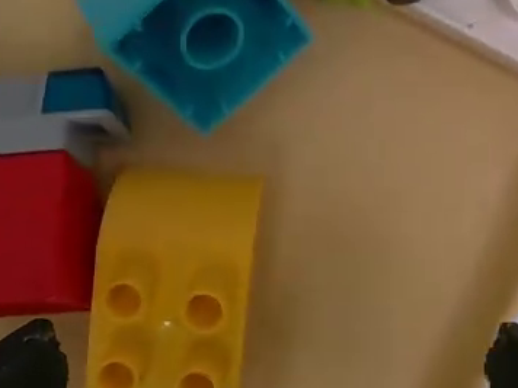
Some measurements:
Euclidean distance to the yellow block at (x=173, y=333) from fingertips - 2.8 cm.
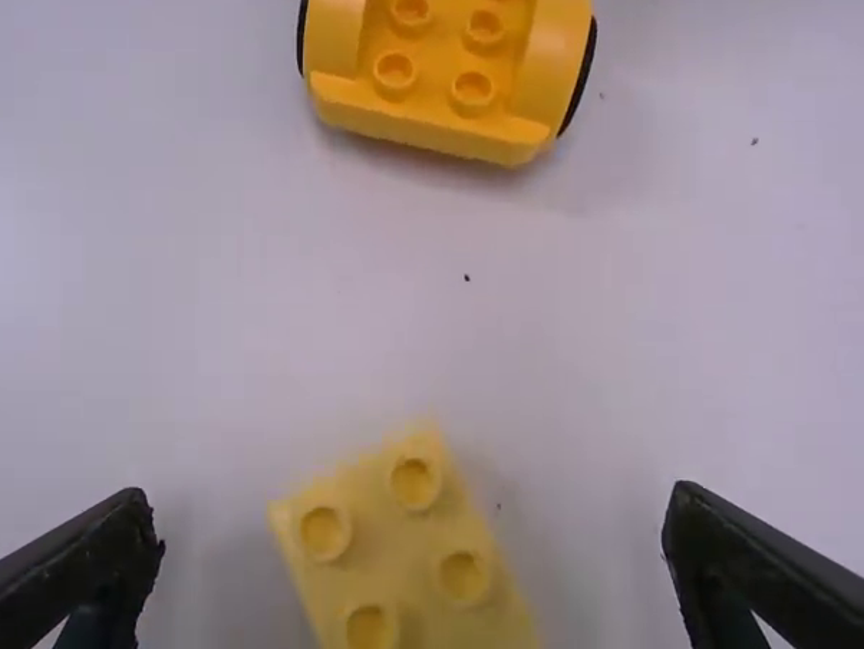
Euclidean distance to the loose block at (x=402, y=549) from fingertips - 0.5 cm.
